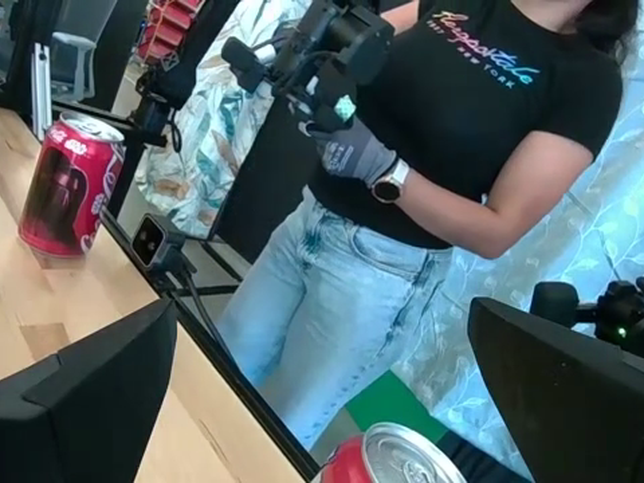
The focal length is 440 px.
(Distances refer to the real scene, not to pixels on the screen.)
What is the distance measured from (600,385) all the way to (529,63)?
629 millimetres

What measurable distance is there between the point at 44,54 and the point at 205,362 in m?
0.538

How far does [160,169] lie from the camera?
2309 millimetres

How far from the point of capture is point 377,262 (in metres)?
0.689

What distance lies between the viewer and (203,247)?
2.494m

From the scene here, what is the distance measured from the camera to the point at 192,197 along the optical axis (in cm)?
236.1

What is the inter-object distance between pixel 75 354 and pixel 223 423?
27.0cm

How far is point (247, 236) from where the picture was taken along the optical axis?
7.702 feet

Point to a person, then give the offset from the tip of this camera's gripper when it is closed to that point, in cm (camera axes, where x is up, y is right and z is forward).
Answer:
[419, 201], offset (7.2, 12.5, 47.4)

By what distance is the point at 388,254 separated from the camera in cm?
68.4

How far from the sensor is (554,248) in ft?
3.064

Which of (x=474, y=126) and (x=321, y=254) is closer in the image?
(x=474, y=126)

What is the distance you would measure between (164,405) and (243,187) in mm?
2023

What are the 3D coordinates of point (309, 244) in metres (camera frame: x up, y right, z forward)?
(-0.006, -0.023, 0.739)

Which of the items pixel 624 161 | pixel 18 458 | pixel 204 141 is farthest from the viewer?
pixel 204 141

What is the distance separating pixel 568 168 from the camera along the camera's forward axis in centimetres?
58.5

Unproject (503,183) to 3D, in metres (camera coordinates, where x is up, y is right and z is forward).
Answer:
(0.079, 0.244, 0.608)

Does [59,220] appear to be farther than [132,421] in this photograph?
Yes
